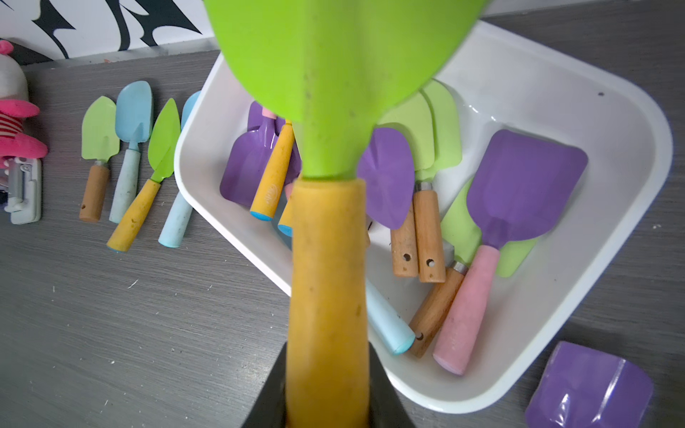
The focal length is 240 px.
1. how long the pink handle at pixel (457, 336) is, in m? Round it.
I'd put the pink handle at pixel (457, 336) at 0.10 m.
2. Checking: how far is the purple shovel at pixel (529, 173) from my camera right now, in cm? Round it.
It's 20 cm away.
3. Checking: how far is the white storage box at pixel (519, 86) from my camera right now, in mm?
It's about 202 mm away.
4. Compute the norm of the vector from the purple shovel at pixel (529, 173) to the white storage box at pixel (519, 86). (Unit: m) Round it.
I get 0.07 m.
